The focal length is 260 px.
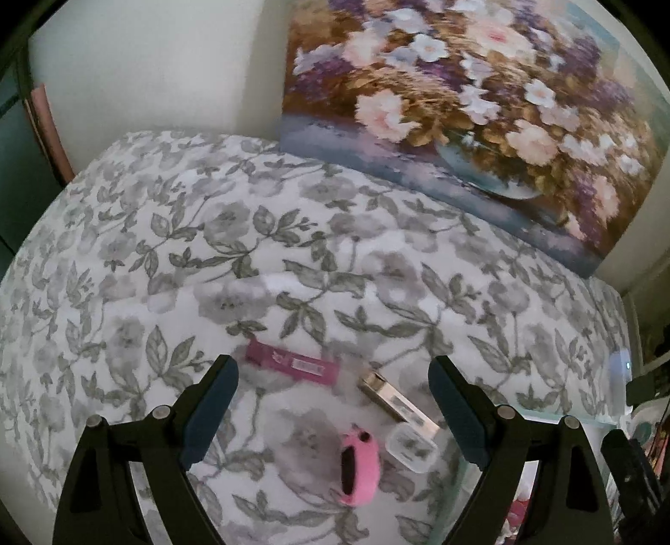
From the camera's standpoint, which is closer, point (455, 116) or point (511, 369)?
point (511, 369)

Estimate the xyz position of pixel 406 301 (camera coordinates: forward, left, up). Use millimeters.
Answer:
(258, -73, -29)

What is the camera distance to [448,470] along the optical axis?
171 millimetres

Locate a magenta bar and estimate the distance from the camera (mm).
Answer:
(291, 363), 208 mm

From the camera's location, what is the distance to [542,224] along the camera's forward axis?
0.997 feet

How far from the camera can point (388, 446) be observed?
0.152 m

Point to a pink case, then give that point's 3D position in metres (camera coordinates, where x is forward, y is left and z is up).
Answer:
(359, 471), at (0.134, -0.017, -0.129)

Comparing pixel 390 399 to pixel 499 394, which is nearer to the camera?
pixel 390 399

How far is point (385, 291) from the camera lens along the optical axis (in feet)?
0.860

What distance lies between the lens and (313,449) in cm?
17.9

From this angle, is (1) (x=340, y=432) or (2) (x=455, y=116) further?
(2) (x=455, y=116)

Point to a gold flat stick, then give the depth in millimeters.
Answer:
(397, 402), 189 millimeters

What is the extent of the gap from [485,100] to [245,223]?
0.338 meters

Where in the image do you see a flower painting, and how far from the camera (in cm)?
[482, 109], 24.4 cm

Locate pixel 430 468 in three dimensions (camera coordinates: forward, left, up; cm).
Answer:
(17.3, -8.6, -17.1)

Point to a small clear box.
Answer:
(412, 447)

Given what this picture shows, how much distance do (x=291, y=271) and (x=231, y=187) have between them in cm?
16.9

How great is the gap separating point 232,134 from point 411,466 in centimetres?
59.1

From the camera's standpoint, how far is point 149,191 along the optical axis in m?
0.325

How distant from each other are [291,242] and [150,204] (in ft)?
0.773

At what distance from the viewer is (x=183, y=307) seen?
23.1 centimetres

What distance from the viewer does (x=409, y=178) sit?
353mm
